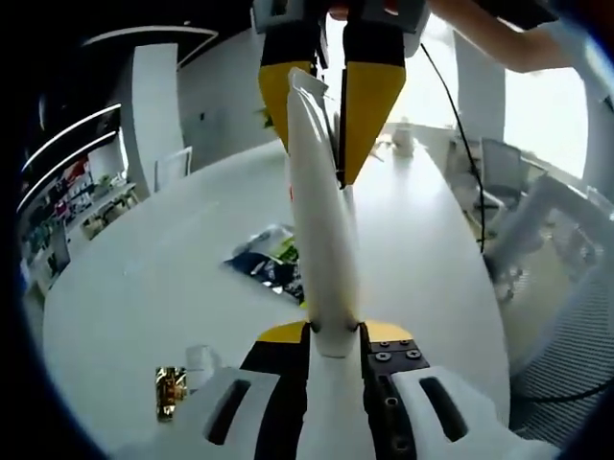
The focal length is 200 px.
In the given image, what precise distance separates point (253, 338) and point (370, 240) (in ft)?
0.684

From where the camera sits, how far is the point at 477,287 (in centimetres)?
19.9

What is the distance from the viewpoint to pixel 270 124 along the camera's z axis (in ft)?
2.698

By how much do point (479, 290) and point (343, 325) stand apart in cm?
20.6

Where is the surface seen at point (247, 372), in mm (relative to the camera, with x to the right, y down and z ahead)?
(-28, 49, 57)

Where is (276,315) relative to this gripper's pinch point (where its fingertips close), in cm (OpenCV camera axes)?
(-4.9, 3.2, 7.1)

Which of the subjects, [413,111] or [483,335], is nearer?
[483,335]

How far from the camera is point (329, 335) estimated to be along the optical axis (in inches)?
4.03

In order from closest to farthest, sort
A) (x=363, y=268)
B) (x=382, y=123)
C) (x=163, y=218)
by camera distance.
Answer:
(x=382, y=123) < (x=363, y=268) < (x=163, y=218)

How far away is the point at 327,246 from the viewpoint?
0.072 m

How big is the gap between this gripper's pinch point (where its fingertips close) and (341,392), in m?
0.076

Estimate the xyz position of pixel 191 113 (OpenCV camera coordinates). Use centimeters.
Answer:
(-200.7, -181.7, 210.5)

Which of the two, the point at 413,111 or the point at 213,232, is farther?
the point at 413,111

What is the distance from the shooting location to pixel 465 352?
13.6cm

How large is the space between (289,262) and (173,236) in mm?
294

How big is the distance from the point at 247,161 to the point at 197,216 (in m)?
0.561

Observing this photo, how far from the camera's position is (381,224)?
0.332 meters

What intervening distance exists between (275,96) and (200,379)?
0.188m

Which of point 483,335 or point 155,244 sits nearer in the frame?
point 483,335

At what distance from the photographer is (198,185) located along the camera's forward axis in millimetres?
650

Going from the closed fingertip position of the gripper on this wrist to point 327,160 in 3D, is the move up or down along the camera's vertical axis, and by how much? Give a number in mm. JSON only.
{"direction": "up", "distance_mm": 75}

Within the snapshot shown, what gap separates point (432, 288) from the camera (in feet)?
0.686

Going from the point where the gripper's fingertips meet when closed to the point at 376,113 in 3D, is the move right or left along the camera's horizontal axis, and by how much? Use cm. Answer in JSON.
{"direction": "right", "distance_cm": 1.9}

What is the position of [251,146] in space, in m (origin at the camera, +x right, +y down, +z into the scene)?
(-0.970, -1.165, 2.328)

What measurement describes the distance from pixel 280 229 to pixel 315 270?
0.869ft

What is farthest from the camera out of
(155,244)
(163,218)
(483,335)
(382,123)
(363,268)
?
(163,218)

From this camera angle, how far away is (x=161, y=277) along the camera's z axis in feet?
0.793
